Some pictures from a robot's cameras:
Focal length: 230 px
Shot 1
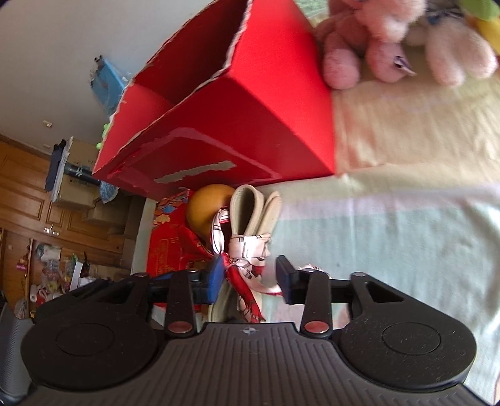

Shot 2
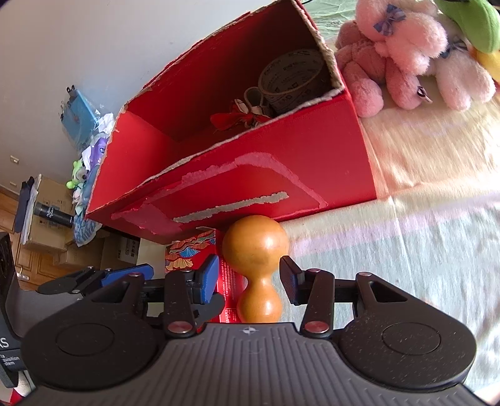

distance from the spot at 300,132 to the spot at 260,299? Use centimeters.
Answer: 13.6 centimeters
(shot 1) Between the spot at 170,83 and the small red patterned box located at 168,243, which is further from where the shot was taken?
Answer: The spot at 170,83
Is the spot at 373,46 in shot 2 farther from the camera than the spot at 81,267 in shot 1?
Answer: No
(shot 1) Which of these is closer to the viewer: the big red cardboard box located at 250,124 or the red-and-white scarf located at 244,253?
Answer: The big red cardboard box
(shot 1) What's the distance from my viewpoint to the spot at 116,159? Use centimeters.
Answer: 20.6 centimeters
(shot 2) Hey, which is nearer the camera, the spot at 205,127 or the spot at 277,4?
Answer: The spot at 277,4
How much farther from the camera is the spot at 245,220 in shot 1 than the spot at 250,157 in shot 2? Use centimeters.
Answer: 5.6 centimeters
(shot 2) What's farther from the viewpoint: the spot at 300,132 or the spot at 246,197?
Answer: The spot at 246,197
